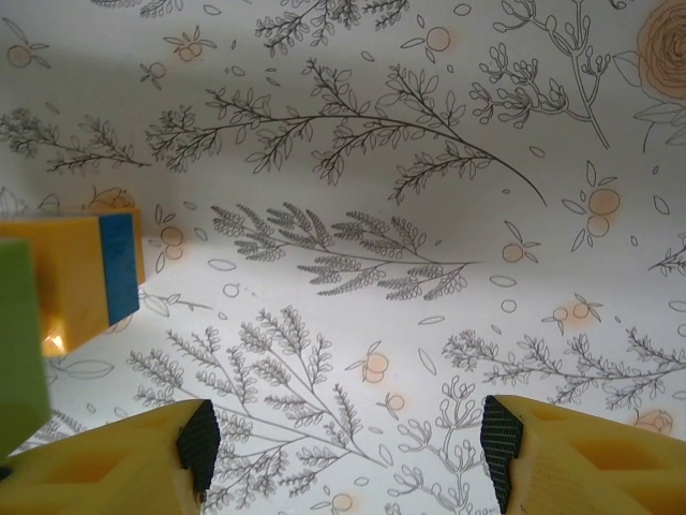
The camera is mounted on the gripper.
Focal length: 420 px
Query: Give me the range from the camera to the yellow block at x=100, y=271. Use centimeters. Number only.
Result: 13.5
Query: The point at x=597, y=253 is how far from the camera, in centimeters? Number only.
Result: 17.4
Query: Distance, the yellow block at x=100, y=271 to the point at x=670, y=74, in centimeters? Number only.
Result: 22.3
